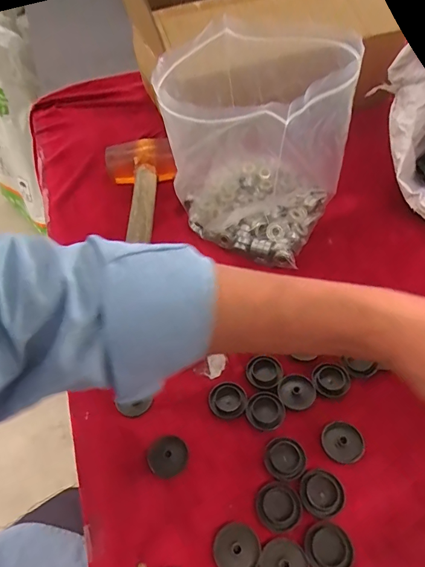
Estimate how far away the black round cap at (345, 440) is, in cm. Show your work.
Opposite edges: (320, 443), (364, 443)
True size ≈ 3.6 cm
Size in the image = 364 − 320 = 44 px
Focal length ≈ 400 px
Distance = focal length × true size ÷ size in the image = 400 × 3.6 ÷ 44 = 32.7 cm
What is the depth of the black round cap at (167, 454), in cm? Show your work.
Opposite edges: (167, 435), (167, 479)
True size ≈ 3.6 cm
Size in the image = 479 − 435 = 44 px
Distance = focal length × true size ÷ size in the image = 400 × 3.6 ÷ 44 = 32.7 cm
